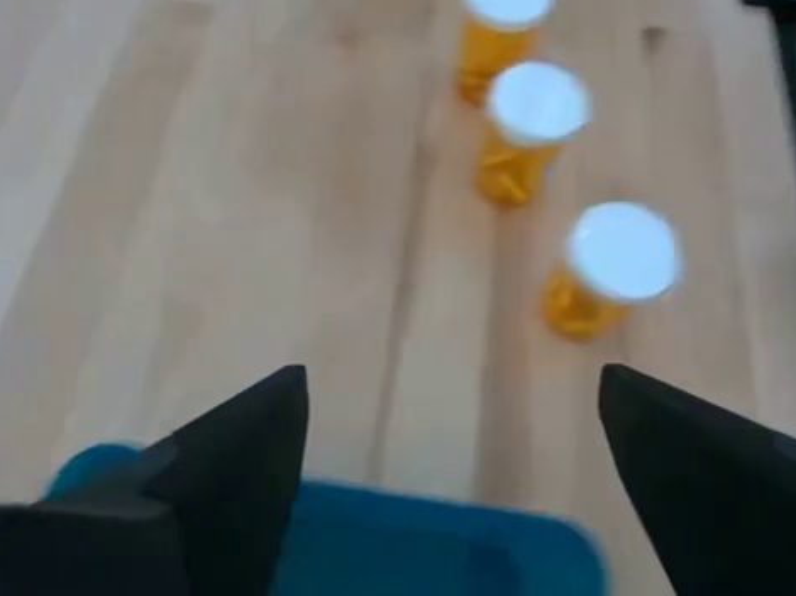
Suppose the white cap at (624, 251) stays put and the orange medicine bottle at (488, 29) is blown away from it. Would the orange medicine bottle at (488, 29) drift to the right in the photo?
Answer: No.
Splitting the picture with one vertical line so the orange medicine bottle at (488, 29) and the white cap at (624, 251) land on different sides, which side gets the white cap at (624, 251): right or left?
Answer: Right.
